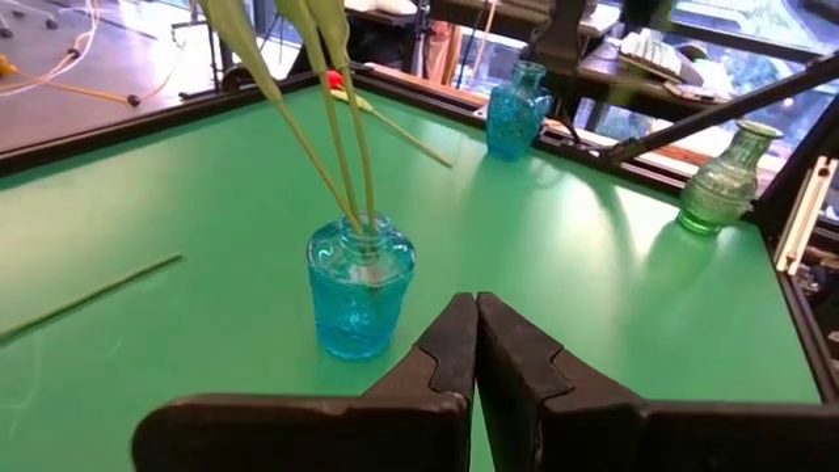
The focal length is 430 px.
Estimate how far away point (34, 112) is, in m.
2.31
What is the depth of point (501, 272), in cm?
41.1
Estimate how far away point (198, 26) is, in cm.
364.7
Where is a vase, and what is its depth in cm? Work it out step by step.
Location: (359, 262)
Endpoints: (310, 291), (409, 281)
Size in the image = √((409 − 310)² + (291 − 281)²) = 100 px
Physical size ≈ 6.4 cm
Distance from the camera = focal length × physical size / size in the image = 430 × 6.4 / 100 = 27.5 cm
